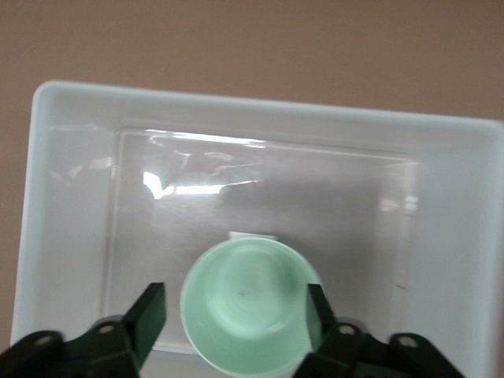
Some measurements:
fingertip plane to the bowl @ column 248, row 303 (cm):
13.4
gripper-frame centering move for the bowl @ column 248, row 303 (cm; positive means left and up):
(-0.4, -6.0)
